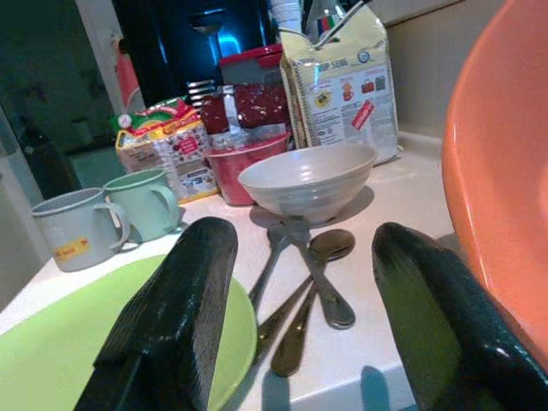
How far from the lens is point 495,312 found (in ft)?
0.200

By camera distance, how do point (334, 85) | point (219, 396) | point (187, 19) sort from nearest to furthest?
1. point (219, 396)
2. point (334, 85)
3. point (187, 19)

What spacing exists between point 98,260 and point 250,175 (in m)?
0.206

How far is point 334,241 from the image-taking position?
0.337 metres

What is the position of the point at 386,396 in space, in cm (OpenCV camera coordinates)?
(6.2, 10.8, 19.9)

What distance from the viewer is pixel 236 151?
47.4 centimetres

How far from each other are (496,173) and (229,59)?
0.546 m

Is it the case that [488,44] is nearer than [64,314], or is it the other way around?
[488,44]

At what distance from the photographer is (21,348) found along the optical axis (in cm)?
27.4

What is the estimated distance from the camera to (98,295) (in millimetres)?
323

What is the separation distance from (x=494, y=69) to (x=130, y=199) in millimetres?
390

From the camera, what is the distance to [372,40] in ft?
1.597

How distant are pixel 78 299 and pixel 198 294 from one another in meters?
0.317

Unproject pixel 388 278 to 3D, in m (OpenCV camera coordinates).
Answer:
(0.030, 0.019, 0.094)

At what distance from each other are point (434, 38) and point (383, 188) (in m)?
0.201

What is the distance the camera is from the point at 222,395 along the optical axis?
17.9 cm

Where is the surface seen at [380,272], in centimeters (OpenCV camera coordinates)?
(2.9, 1.9, 10.0)

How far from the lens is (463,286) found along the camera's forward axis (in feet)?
0.216

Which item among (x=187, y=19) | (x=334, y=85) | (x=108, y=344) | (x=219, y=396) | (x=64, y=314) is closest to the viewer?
(x=108, y=344)

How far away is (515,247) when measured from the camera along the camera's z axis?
0.125 meters

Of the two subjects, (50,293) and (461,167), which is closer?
(461,167)

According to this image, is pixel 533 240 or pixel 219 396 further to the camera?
pixel 219 396

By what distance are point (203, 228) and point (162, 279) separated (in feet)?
0.074
